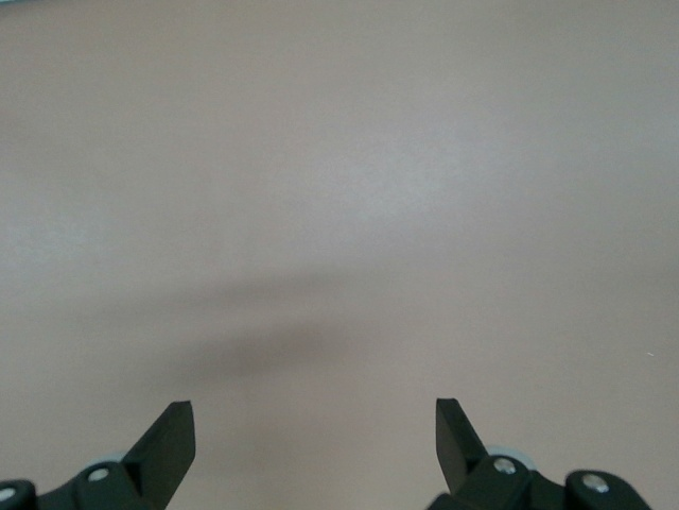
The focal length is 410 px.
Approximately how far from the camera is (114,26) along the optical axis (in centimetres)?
54.4

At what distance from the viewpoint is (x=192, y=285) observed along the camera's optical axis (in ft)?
1.872

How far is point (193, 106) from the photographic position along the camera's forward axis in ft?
1.810

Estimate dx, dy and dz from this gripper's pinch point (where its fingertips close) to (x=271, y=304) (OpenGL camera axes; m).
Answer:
(-0.088, -0.007, -0.408)

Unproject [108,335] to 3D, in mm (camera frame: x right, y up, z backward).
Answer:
(-329, -111, -575)

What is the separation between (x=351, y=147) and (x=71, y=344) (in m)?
0.481

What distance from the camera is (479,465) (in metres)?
0.108

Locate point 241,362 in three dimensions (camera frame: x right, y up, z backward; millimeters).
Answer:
(-142, -150, -578)

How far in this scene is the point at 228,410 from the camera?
1.913 ft

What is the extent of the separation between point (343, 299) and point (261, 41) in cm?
36.3

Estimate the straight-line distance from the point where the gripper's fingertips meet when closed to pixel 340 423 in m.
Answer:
0.456

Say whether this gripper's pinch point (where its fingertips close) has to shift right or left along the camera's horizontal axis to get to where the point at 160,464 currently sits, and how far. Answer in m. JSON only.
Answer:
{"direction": "left", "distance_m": 0.044}

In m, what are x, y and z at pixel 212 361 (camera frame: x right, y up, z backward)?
(-0.183, -0.148, -0.578)

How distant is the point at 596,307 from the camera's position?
0.568 m

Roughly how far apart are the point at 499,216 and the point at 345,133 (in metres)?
0.238

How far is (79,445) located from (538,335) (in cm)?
67.3

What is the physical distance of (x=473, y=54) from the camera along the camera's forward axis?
0.543 metres

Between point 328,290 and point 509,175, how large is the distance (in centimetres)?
29.3

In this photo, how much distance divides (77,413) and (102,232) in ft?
0.864

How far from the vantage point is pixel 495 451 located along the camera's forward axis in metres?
0.581

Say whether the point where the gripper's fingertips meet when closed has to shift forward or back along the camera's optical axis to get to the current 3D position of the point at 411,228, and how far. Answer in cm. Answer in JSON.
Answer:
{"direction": "forward", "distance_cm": 40.1}

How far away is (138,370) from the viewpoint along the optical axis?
1.898 ft

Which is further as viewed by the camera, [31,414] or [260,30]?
[31,414]
